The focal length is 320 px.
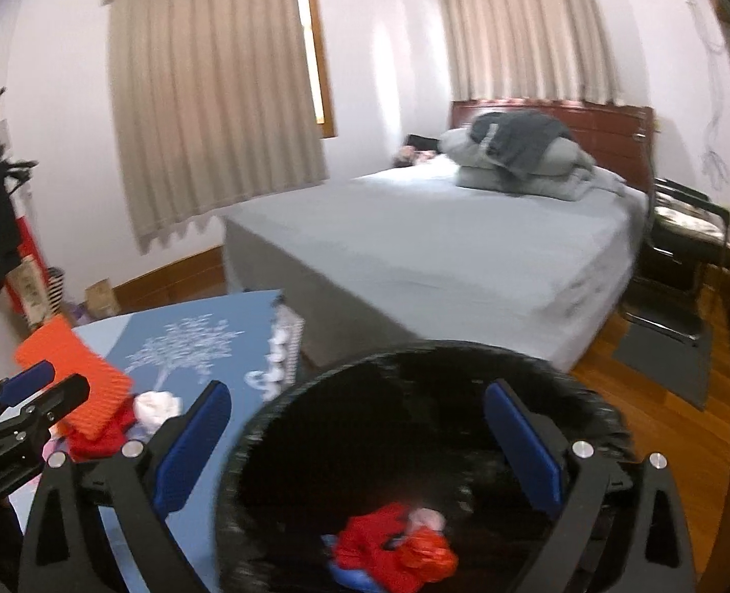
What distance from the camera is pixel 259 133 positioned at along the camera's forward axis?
6.359ft

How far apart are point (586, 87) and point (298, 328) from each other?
2.29m

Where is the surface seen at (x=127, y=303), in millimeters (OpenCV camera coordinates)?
(-1727, 51, 1797)

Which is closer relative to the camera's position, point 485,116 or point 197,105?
point 485,116

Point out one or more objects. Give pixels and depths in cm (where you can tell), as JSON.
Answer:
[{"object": "black chair", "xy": [684, 248]}, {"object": "wad", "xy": [156, 408], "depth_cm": 25.6}, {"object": "grey bed", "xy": [433, 248], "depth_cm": 73.3}, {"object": "red plastic bag", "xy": [428, 557]}, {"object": "red cloth", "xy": [377, 550]}, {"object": "black-lined trash bin", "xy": [423, 371], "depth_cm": 32.6}]

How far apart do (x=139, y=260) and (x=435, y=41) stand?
3.12 metres

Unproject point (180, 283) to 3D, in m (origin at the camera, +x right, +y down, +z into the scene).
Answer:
(-1.344, -0.094, 2.007)

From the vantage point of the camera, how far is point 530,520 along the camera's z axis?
0.22 meters

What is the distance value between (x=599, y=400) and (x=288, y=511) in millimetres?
303

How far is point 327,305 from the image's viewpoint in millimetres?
777

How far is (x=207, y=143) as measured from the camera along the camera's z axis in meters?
1.76

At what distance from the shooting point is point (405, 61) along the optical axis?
8.067 ft

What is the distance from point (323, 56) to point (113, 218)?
205.0 centimetres

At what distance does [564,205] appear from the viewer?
1.04 meters

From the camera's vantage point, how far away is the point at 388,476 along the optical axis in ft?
1.05

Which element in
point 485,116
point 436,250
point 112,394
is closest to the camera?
point 112,394

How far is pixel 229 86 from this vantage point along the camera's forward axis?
65.90 inches
